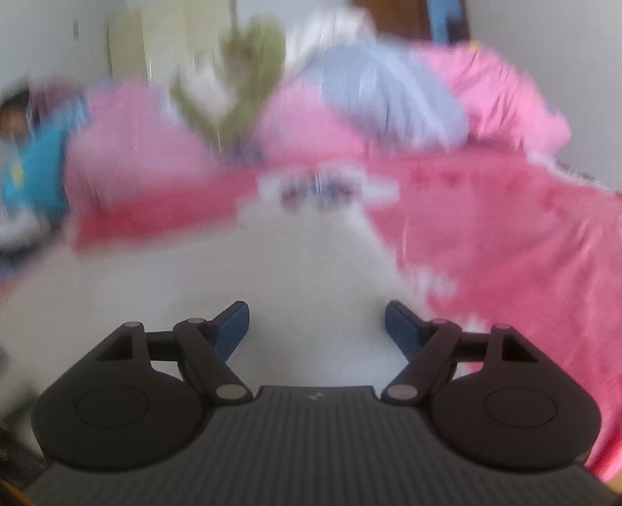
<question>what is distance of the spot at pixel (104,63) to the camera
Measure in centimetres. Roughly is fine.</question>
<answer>roughly 155 centimetres</answer>
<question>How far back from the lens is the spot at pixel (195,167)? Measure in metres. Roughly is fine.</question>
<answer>roughly 0.57 metres</answer>
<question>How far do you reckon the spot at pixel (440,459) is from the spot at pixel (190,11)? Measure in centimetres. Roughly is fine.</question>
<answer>roughly 257 centimetres</answer>
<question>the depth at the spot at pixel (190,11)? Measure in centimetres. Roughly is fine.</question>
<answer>roughly 155 centimetres</answer>
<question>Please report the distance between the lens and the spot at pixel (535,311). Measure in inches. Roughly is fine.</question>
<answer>roughly 7 inches</answer>
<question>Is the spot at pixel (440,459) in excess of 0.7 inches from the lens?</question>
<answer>yes</answer>
